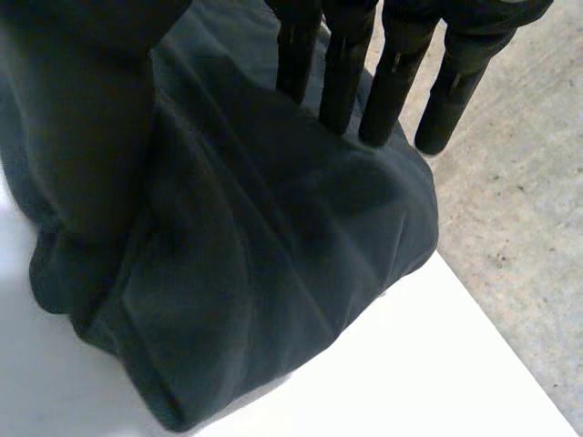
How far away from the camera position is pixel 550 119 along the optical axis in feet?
1.839

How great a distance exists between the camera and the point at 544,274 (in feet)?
1.798

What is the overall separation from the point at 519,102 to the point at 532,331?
0.369 meters

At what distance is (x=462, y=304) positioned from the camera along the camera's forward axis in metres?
0.488

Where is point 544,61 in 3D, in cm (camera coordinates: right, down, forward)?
(41.2, -24.8, 57.2)

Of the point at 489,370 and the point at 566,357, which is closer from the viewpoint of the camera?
the point at 489,370

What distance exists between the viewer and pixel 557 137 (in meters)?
0.554

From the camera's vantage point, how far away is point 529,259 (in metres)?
0.560

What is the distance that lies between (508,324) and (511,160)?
0.266 meters

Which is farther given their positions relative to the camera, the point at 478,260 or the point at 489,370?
the point at 478,260

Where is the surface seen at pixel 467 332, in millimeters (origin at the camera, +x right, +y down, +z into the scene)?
(205, 134, 407)

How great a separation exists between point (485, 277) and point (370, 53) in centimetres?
48.3

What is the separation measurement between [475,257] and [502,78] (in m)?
0.306

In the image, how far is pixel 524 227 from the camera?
567mm

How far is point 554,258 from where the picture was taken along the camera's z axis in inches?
21.36

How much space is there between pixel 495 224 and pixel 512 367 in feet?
0.746

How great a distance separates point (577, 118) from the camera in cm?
54.2

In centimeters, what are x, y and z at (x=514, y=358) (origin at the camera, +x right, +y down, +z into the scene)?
(33.1, 21.0, 52.1)

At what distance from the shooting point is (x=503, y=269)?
578 millimetres

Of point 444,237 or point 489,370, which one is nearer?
point 489,370

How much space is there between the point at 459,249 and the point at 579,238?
0.544ft
